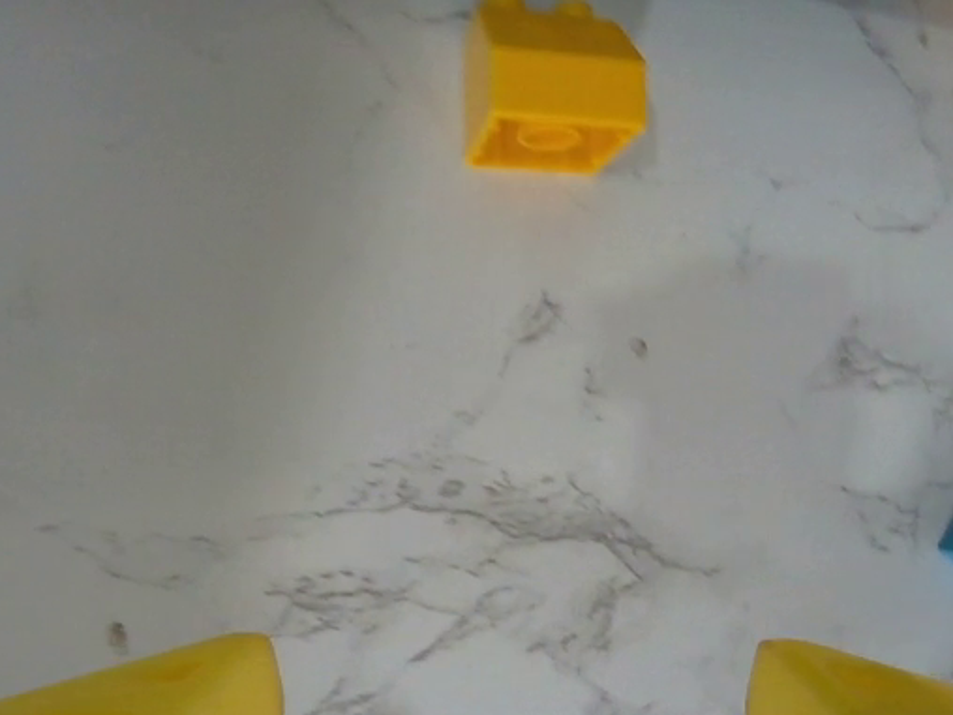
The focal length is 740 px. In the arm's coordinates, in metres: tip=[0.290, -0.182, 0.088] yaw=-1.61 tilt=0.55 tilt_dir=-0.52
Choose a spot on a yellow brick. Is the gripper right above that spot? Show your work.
Yellow brick: pixel (554, 91)
Going straight down, the gripper lands at: (426, 562)
Error right in the picture: about 0.019 m
Error up in the picture: about 0.096 m
Picture right, in the arm's axes = (cos(yaw), sin(yaw)) = (cos(-1.61), sin(-1.61)) = (-0.039, -0.999)
Picture up, in the arm's axes = (-sin(yaw), cos(yaw)) = (0.999, -0.039)
Move = error right * picture right + error up * picture up = 0.019 * (-0.039, -0.999) + 0.096 * (0.999, -0.039) = (0.095, -0.023) m
New position = tip + move = (0.290, -0.182) + (0.095, -0.023) = (0.385, -0.205) m
Distance to move = sqrt(0.095^2 + (-0.023)^2) = 0.098 m
Lined up (within 0.02 m)? 0.098 >= 0.02, so no
